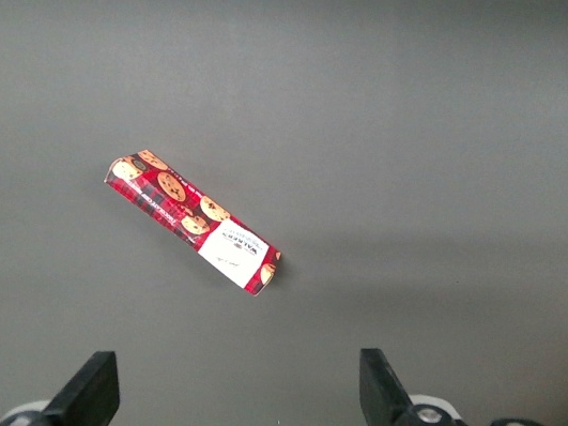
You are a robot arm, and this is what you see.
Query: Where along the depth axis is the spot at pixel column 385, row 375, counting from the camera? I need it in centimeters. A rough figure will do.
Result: 12 centimeters.
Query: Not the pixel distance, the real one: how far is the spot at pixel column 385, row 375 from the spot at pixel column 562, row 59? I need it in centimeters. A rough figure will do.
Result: 59 centimeters.
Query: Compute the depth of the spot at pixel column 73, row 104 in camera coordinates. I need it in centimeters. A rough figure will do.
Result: 53 centimeters.
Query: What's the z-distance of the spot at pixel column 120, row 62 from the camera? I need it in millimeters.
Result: 523 millimeters.
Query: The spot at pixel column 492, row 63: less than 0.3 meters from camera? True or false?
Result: False.
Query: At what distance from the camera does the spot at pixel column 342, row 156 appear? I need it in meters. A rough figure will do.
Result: 0.56 meters.
